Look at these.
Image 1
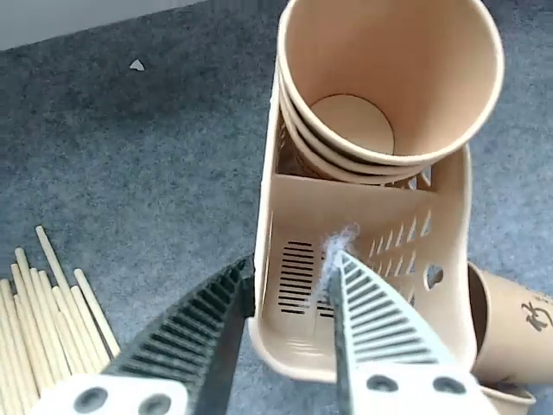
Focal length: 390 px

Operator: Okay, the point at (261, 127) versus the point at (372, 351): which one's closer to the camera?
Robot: point at (372, 351)
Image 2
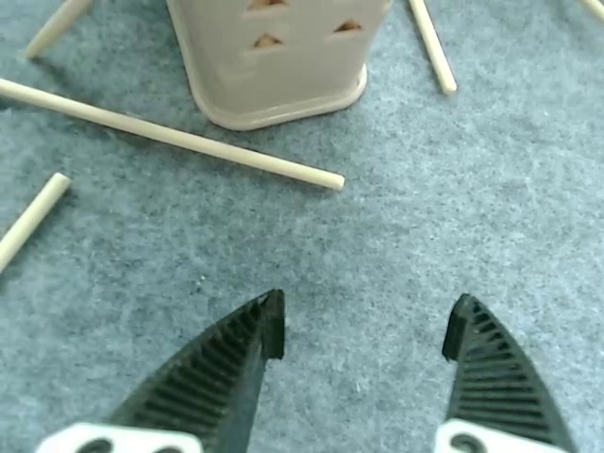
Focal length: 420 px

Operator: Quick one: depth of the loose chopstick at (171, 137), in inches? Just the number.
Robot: 6.3
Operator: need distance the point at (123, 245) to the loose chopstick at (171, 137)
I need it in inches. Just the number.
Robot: 1.7
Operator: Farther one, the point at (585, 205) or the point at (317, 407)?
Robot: point at (585, 205)
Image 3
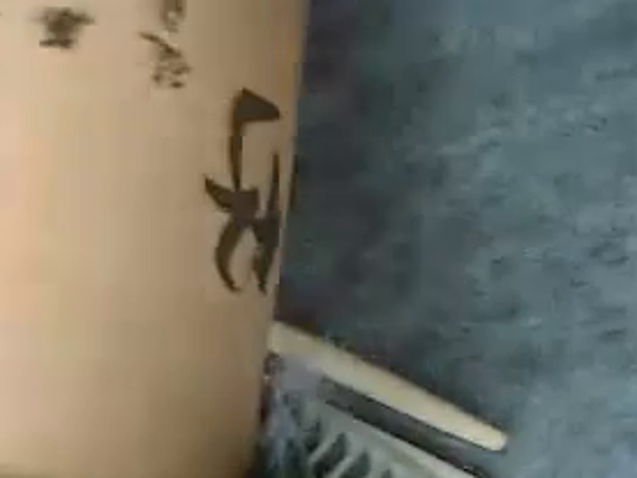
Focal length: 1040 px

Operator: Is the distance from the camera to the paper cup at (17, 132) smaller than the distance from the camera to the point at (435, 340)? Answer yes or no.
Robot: Yes
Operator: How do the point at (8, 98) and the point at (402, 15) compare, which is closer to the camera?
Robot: point at (8, 98)
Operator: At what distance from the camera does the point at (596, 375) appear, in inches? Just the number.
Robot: 8.0
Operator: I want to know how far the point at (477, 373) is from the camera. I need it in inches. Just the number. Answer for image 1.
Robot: 8.9
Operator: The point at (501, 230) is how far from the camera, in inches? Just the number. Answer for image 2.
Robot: 6.9
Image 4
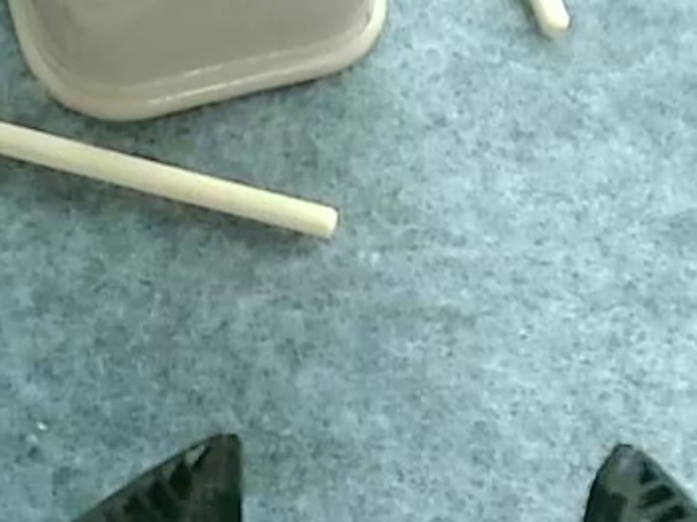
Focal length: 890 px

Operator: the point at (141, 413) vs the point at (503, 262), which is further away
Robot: point at (503, 262)
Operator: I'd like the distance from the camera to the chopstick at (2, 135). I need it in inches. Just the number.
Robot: 6.3
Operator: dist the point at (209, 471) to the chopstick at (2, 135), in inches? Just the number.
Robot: 3.1
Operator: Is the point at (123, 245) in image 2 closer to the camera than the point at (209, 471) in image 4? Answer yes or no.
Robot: No
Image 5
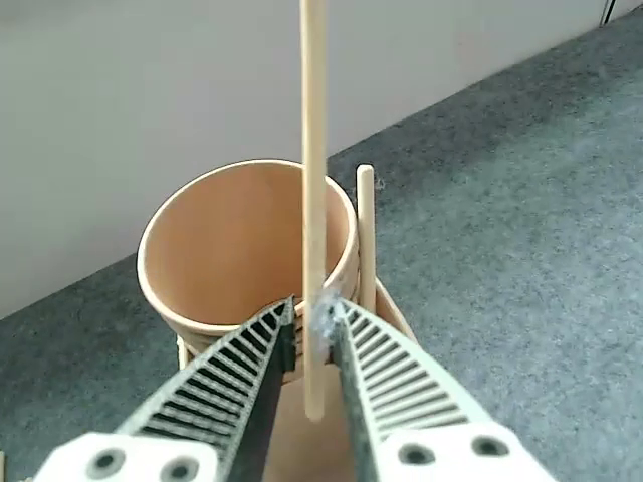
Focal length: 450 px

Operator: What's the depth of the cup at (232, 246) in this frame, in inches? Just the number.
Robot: 8.0
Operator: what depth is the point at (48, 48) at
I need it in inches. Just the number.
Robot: 11.6
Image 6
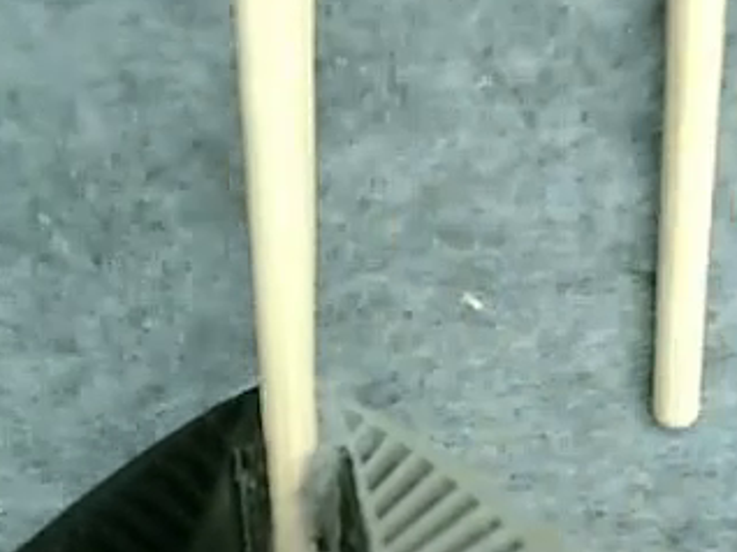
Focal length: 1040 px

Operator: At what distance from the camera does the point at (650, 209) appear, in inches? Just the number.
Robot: 5.1
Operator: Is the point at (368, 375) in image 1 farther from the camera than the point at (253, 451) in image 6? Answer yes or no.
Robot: No
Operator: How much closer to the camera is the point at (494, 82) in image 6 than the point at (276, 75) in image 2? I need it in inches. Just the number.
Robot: 1.0
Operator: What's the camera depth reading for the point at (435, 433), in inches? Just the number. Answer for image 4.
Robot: 6.4
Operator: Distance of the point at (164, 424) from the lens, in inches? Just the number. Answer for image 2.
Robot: 3.1
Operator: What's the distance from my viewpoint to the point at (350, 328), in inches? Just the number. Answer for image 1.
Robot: 3.7
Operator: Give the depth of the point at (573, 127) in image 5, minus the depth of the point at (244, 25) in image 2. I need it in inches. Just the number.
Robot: 12.6
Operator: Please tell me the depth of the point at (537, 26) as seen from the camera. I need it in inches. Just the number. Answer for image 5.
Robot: 19.6
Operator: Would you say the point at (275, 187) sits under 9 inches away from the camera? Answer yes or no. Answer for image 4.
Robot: Yes
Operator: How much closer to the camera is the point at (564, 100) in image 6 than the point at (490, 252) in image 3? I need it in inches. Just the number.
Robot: 2.7
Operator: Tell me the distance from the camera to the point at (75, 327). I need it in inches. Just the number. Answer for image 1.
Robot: 10.7
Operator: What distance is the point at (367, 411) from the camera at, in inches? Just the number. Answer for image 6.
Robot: 4.9
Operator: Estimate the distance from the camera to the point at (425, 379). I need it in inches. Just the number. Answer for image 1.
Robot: 3.0
